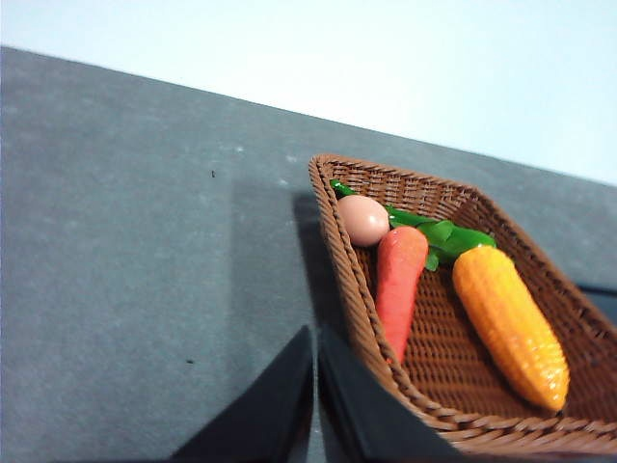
> At what distance from the camera does pixel (356, 229) appear?
about 0.391 m
> dist the basket at (405, 387) to pixel (356, 229)?
about 0.200 m
> Give me the range from the camera to the carrot at (400, 284).
about 0.319 m
